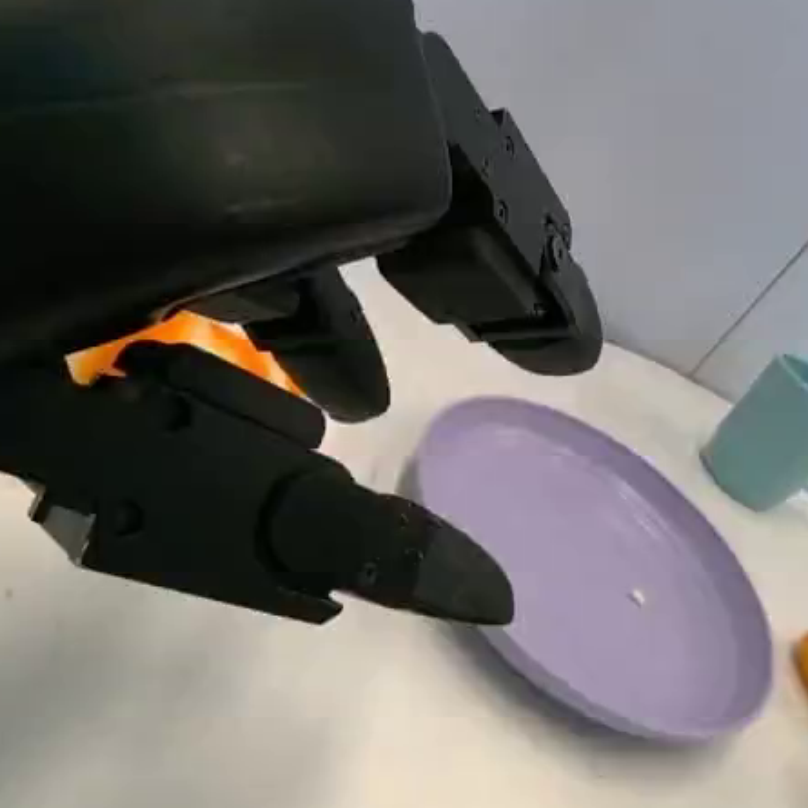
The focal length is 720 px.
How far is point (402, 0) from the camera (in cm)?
7.9
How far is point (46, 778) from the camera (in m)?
0.188
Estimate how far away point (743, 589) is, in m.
0.386
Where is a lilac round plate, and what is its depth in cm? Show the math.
Position in the image: (640, 625)
Edge pixels: (437, 419), (741, 724)
Size in the image = sqrt((741 - 437)**2 + (724 - 419)**2) = 431 px
True size ~ 19.6 cm
Distance = focal length * true size / size in the image = 720 * 19.6 / 431 = 32.7 cm
